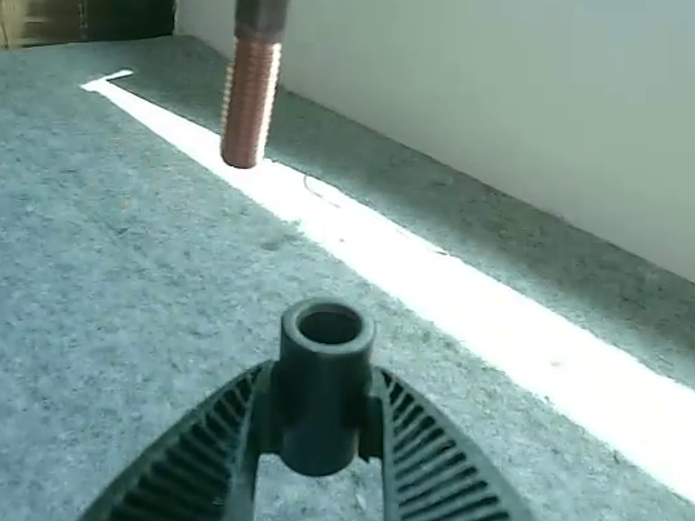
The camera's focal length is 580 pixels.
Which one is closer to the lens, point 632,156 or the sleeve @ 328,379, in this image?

the sleeve @ 328,379

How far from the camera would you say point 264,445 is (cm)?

11.1 centimetres

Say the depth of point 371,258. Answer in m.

0.388 metres

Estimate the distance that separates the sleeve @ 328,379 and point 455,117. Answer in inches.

17.7 inches

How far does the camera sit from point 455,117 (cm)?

51.9 centimetres

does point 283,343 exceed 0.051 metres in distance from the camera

yes

